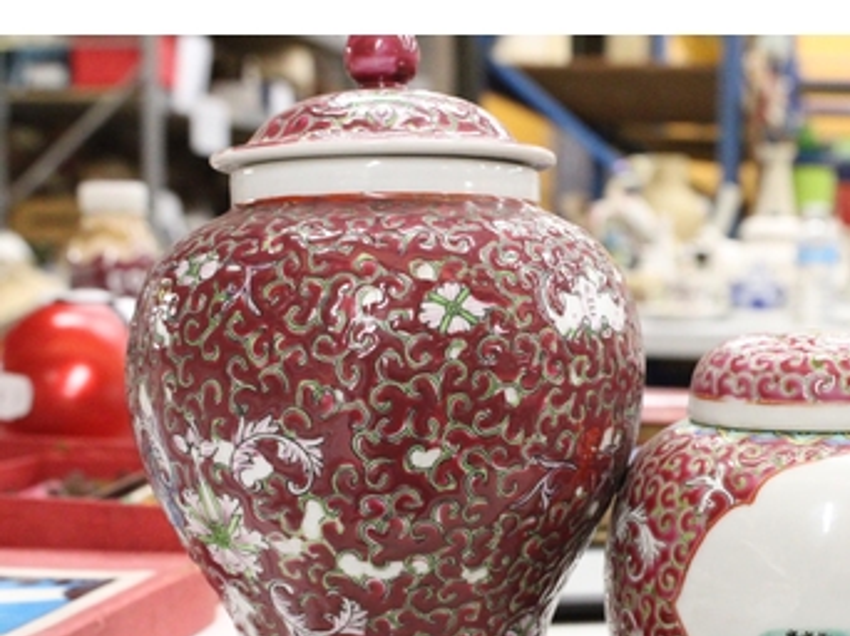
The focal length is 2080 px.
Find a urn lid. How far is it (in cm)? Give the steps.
Location: (381, 118)
Edges: (212, 157), (550, 152)
Apparent size = √((550 - 212)² + (157 - 152)²) = 338 px
Actual size ≈ 12.6 cm
Distance from the camera = focal length × actual size / apparent size = 2080 × 12.6 / 338 = 77.5 cm
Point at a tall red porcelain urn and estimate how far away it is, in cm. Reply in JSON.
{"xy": [388, 438], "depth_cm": 73.7}
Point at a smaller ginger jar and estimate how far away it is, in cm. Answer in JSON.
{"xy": [821, 567], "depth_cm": 75.0}
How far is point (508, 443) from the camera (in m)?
0.75
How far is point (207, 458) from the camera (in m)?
0.76
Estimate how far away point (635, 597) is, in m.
0.79
